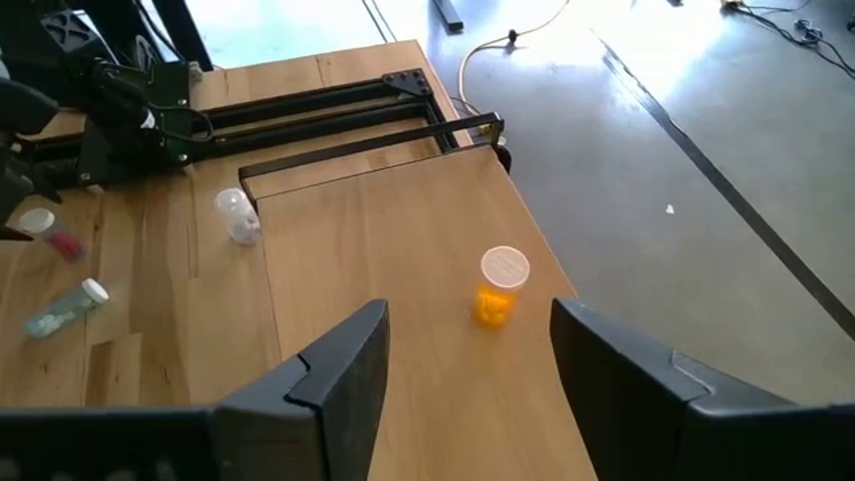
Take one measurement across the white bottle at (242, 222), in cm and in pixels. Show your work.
Real span ≈ 6.8 cm
Edge pixels: (226, 190), (253, 244)
Apparent span = sqrt((253 - 226)^2 + (244 - 190)^2) = 60 px
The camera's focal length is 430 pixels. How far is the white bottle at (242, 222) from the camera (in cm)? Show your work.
Distance from the camera = focal length * real span / apparent span = 430 * 6.8 / 60 = 48.7 cm
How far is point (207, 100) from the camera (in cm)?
60.2
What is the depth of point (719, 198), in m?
1.644
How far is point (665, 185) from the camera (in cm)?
167.4
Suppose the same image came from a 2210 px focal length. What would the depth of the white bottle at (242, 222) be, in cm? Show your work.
Distance from the camera = focal length * real span / apparent span = 2210 * 6.8 / 60 = 250.5 cm
